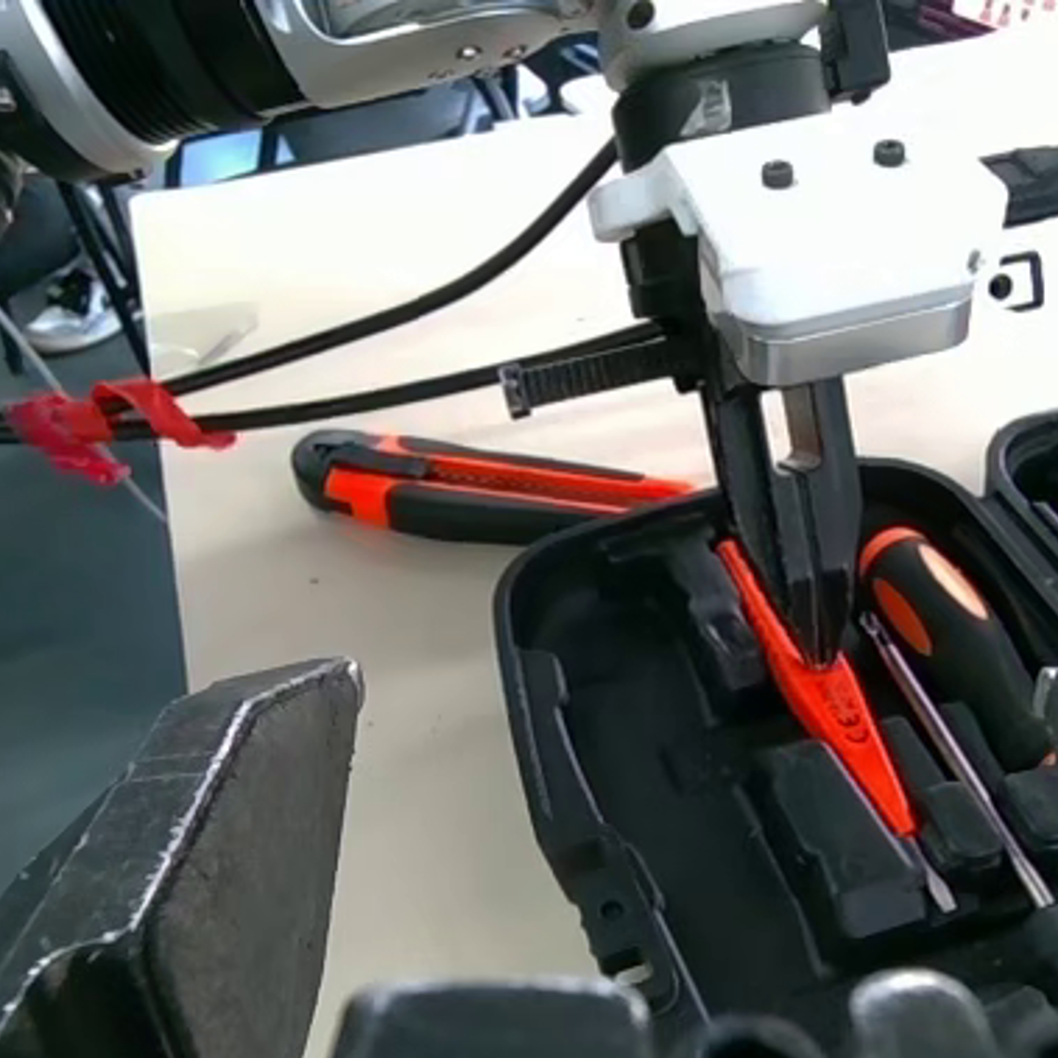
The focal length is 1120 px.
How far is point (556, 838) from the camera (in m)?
0.242
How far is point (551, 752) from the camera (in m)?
0.259
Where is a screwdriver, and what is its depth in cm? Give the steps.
Pixel: (942, 621)
Edges: (923, 674), (998, 620)
Size in pixels = √((998 - 923)² + (674 - 620)²) = 92 px
Actual size ≈ 2.3 cm
Depth = focal length · actual size / size in pixels = 1120 · 2.3 / 92 = 28.0 cm
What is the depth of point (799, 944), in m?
0.237
